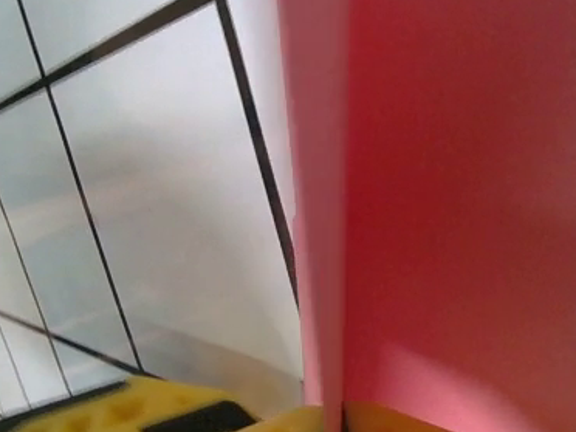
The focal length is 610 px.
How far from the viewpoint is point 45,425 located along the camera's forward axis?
14.9 centimetres

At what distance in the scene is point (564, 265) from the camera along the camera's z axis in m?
0.077

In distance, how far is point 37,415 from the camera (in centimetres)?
15.3

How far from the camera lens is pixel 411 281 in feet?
0.327

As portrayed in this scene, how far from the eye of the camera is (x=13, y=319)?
1.103 feet

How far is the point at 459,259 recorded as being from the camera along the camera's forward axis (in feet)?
0.297

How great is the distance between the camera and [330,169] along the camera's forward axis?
10.6cm

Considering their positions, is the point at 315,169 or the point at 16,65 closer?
the point at 315,169

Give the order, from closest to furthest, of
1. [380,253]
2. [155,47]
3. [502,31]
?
[502,31] → [380,253] → [155,47]

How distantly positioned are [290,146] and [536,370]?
0.184ft

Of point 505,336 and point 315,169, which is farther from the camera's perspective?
point 315,169

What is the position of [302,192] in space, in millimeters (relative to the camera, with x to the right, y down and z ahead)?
(3, -4, 113)

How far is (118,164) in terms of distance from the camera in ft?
0.560

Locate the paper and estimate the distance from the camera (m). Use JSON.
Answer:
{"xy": [572, 141], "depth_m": 0.071}

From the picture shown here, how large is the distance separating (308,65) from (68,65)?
0.099 m

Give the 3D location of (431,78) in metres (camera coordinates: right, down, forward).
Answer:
(0.020, -0.019, 0.084)

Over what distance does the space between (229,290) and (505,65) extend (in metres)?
0.090

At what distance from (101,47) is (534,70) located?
0.116 m
